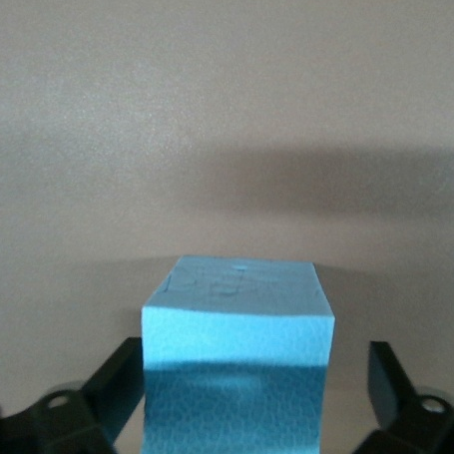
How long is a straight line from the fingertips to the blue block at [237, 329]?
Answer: about 59 millimetres
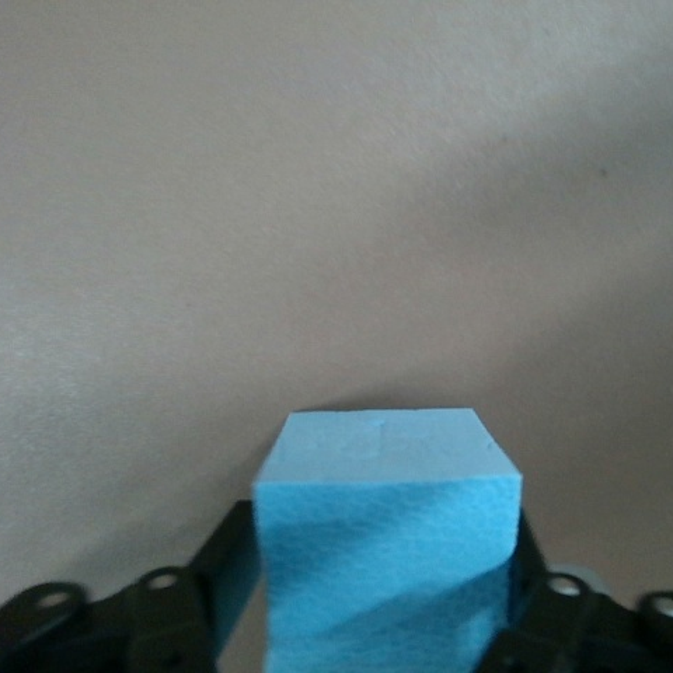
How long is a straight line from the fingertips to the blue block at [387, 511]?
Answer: about 49 millimetres
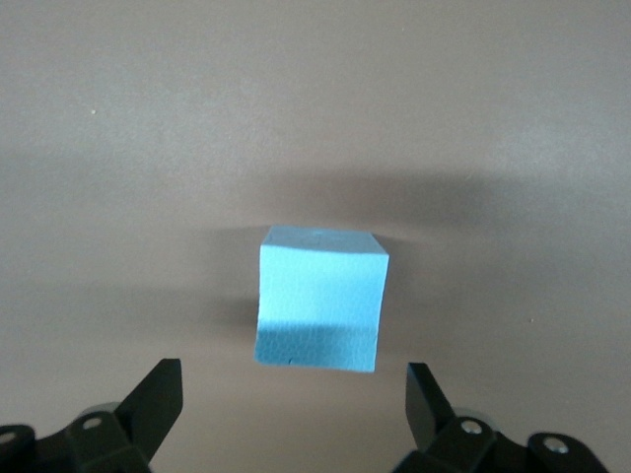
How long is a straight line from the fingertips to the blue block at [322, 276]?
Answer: about 48 millimetres
